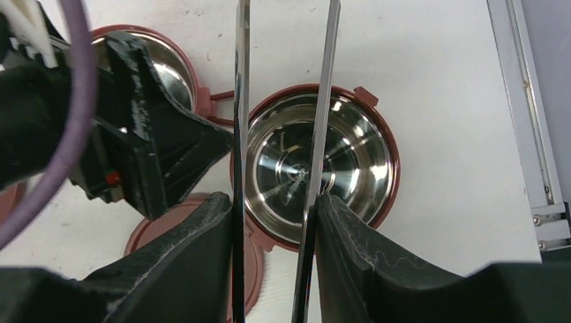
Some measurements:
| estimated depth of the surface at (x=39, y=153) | 18.8 cm. |
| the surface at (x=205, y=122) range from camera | 23.8 cm. |
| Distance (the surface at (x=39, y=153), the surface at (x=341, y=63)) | 32.2 cm. |
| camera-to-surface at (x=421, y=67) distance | 43.2 cm. |
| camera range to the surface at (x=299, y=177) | 39.8 cm. |
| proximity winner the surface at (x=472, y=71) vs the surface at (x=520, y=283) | The surface at (x=520, y=283). |
